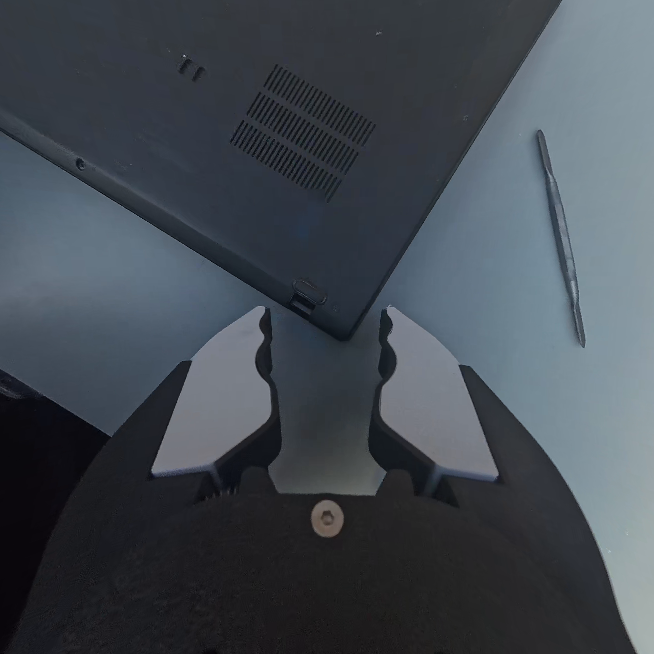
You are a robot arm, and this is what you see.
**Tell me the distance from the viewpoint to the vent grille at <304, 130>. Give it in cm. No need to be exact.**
Approximately 14 cm.

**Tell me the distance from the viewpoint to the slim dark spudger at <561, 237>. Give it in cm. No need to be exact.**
Approximately 15 cm.

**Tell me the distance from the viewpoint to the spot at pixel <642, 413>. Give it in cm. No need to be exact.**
Approximately 15 cm.

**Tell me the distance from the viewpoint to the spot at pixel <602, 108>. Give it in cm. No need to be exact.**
Approximately 15 cm.

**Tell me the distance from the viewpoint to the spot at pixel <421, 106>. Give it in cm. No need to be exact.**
Approximately 14 cm.

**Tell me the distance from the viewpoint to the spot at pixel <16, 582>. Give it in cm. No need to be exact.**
Approximately 17 cm.

